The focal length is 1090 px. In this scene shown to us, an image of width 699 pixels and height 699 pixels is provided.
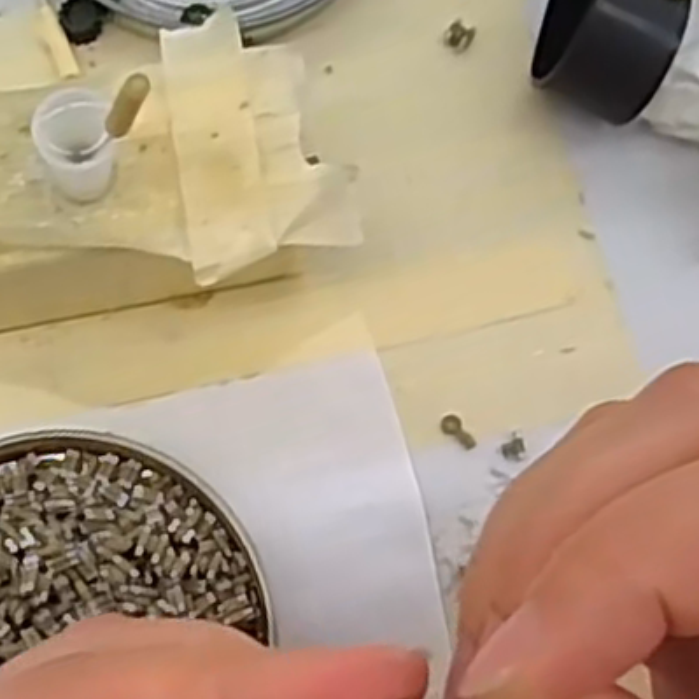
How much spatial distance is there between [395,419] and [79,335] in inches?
2.63

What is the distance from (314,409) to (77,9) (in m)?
0.100

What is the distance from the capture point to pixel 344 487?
218 mm

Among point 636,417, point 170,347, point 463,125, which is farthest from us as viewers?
point 463,125

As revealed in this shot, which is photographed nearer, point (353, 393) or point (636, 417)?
point (636, 417)

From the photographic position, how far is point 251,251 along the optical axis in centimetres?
19.2

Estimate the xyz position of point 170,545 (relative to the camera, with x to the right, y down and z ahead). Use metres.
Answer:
(-0.034, 0.037, 0.200)

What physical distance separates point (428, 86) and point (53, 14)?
82 mm

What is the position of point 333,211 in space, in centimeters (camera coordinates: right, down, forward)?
(-0.3, -2.5, 20.3)

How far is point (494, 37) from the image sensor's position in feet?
0.824

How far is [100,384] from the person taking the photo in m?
0.216

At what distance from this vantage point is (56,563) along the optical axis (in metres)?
0.193

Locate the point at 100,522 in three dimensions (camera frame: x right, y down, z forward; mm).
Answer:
(-48, 33, 202)

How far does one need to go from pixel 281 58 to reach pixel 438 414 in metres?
0.076

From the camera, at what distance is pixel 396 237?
0.772 feet

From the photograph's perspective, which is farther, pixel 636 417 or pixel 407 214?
pixel 407 214

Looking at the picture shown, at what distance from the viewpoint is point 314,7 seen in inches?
9.76

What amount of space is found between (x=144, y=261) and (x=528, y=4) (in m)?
0.113

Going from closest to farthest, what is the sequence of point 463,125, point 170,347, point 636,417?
point 636,417 → point 170,347 → point 463,125

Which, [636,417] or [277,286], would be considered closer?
[636,417]

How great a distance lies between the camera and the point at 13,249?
191 millimetres

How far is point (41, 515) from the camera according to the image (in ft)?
0.657

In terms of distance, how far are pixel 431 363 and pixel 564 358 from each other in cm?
2.8
